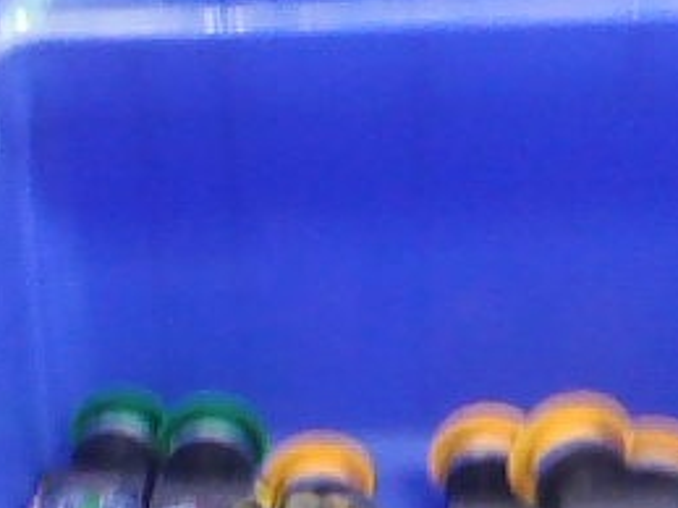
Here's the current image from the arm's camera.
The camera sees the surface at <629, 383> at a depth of 18.1 in.
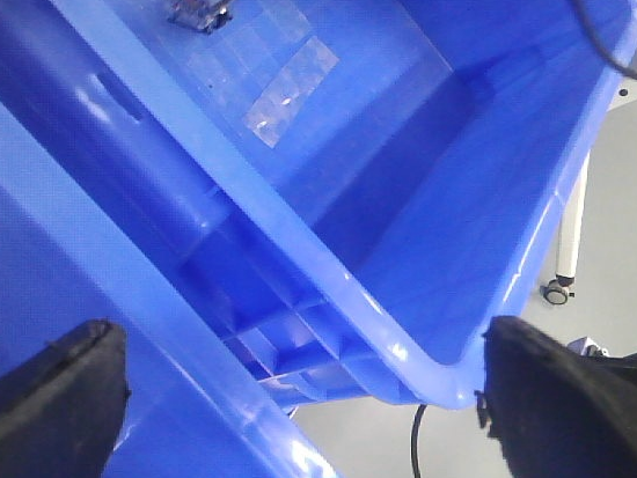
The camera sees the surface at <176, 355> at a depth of 6.1 in.
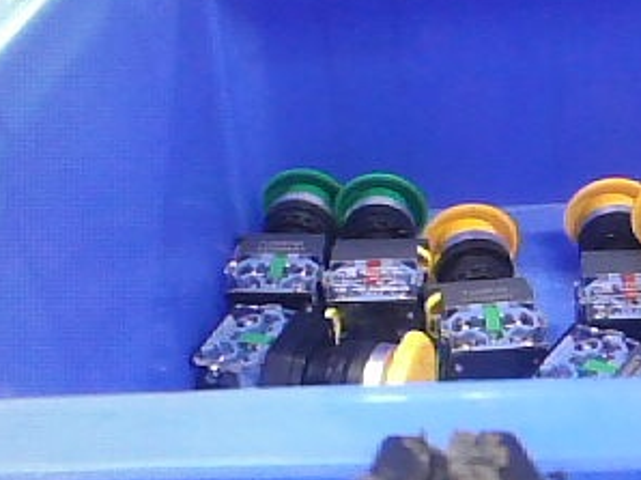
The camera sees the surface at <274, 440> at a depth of 5.4 in.
